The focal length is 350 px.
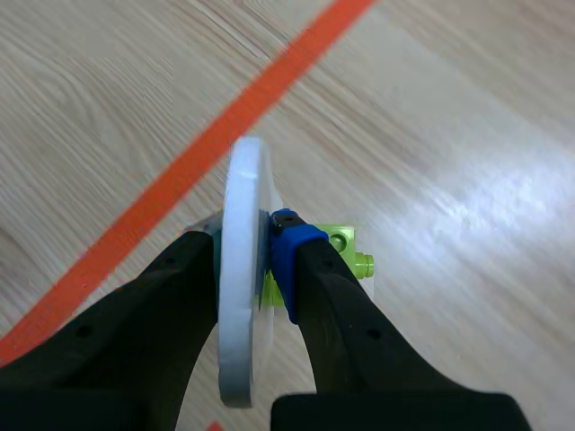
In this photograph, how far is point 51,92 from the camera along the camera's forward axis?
0.737ft

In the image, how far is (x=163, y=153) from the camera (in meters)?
0.211

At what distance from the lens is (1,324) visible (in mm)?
200

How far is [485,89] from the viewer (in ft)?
0.664

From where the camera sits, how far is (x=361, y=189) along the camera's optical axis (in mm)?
198

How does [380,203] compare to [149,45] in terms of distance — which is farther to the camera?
[149,45]

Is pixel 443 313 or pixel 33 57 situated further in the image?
pixel 33 57

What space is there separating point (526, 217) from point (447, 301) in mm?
63

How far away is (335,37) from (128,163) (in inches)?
5.84

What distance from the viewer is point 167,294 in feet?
0.267

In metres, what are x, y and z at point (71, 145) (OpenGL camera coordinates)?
(-0.138, 0.043, -0.217)

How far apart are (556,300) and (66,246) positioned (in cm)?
27.3

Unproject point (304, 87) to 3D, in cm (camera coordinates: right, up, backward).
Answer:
(0.7, 7.6, -21.1)

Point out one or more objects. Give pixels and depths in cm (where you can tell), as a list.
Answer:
- white rounded plastic plaque (241, 306): 8.0 cm
- lime-green studded block (343, 250)

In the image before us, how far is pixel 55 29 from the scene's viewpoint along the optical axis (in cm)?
23.3

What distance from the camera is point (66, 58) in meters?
0.229

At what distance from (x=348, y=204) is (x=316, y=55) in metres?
0.095
